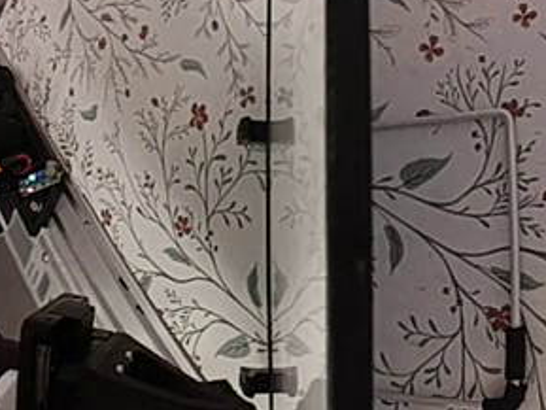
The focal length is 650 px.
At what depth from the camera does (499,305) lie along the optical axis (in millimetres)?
305

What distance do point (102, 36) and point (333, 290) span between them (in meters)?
0.49

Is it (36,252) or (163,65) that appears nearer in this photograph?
(163,65)

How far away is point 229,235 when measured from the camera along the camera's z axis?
0.42m

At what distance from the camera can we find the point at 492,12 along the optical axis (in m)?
0.31

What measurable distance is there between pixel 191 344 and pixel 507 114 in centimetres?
26.6

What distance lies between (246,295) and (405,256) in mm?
118

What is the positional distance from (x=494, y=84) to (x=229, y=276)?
0.21 metres

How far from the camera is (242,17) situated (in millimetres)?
418

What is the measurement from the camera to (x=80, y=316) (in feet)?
0.90

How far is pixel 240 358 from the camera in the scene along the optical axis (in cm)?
41.5

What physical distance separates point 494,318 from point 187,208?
0.23 m

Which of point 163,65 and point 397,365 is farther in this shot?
point 163,65

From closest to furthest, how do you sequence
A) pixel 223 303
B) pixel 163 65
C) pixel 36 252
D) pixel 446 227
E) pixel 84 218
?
pixel 446 227
pixel 223 303
pixel 163 65
pixel 84 218
pixel 36 252

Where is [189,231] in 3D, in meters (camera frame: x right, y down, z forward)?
(-0.058, 0.019, 0.446)

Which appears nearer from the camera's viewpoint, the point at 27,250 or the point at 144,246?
the point at 144,246

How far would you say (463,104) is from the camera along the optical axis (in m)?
0.32

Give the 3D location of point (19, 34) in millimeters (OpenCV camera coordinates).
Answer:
(-271, -173, 631)

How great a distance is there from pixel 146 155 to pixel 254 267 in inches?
5.21

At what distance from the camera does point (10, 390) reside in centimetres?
24.6

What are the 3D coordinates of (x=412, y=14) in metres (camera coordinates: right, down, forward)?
(0.076, -0.104, 0.337)

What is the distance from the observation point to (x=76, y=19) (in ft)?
1.82

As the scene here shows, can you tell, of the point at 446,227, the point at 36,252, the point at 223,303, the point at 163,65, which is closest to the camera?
the point at 446,227
